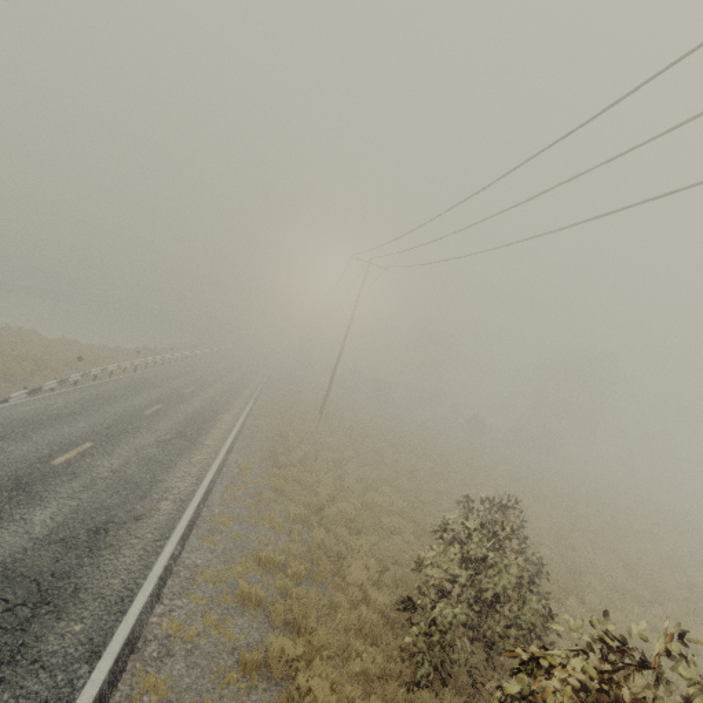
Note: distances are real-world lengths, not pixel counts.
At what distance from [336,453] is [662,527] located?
850 inches

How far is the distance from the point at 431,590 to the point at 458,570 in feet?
2.96

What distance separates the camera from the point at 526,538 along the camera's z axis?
10.3 metres

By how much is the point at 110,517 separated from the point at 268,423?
607 inches

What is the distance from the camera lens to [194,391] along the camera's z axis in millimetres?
27610

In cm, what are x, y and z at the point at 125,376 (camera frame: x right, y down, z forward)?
(-1302, 148, 2683)

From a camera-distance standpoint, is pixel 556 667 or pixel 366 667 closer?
pixel 556 667

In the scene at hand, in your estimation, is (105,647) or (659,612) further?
(659,612)

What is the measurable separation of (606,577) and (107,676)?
52.8 feet

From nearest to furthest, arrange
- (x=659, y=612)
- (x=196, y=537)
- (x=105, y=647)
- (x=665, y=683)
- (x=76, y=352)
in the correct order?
1. (x=665, y=683)
2. (x=105, y=647)
3. (x=196, y=537)
4. (x=659, y=612)
5. (x=76, y=352)

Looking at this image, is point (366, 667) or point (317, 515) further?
point (317, 515)

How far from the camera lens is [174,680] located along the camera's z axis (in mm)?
6690

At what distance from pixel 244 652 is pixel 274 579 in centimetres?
279

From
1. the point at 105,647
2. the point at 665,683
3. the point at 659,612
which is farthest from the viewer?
the point at 659,612

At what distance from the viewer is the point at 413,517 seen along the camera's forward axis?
16.3m

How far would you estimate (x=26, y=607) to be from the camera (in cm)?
703

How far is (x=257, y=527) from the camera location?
12269 millimetres
